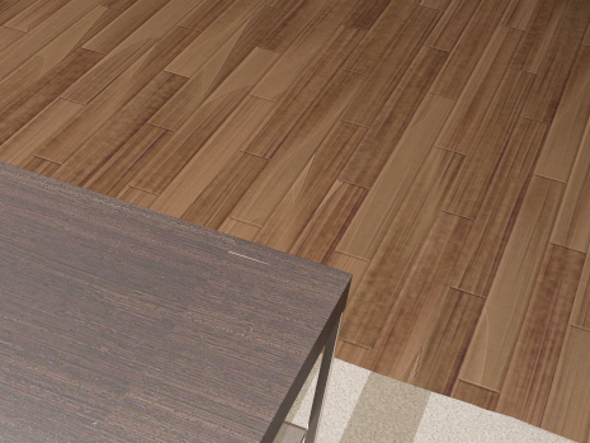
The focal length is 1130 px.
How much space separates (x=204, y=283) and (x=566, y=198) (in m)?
1.60

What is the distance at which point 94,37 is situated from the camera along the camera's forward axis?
3.24 metres

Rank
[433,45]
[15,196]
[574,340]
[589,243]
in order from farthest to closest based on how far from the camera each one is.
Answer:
[433,45] → [589,243] → [574,340] → [15,196]

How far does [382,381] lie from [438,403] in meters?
0.11

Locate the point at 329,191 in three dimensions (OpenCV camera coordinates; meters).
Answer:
(0.08, -0.07, 2.73)

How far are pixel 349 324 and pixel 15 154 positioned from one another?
3.08ft

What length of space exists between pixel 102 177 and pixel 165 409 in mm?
1461

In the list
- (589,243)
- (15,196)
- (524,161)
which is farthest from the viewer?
(524,161)

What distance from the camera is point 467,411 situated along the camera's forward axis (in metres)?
2.15

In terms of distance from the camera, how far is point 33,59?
10.1ft

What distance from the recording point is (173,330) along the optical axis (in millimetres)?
1370

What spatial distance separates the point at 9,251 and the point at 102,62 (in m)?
1.74

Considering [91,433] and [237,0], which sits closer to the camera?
[91,433]

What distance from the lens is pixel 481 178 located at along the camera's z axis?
9.43 feet

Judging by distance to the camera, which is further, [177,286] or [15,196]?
[15,196]

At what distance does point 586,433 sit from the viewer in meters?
2.16

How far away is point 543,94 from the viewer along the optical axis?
330 cm

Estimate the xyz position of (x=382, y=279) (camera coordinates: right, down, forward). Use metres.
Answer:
(0.19, 0.13, 2.47)

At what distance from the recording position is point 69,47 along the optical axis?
10.4 ft

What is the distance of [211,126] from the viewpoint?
2.91 meters

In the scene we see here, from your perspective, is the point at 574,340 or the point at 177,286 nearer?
the point at 177,286

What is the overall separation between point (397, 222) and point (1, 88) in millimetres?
1106

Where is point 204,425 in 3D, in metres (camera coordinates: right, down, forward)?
(-0.10, 0.23, 1.24)
